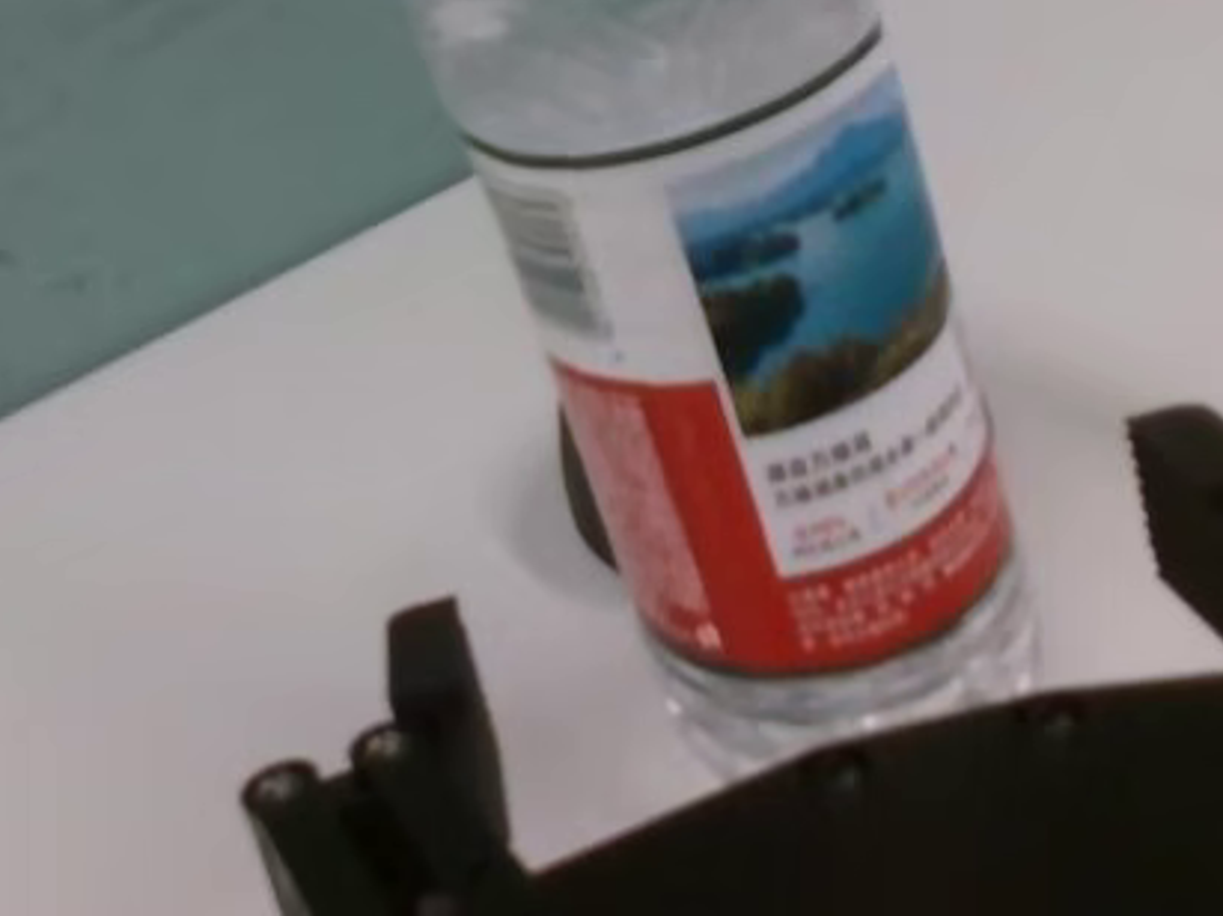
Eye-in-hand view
For a 10 cm opening, is the label narrow enough? (Y/N)
Answer:
Y
Checking: how far is the label from my camera right now?
Answer:
24.1 cm
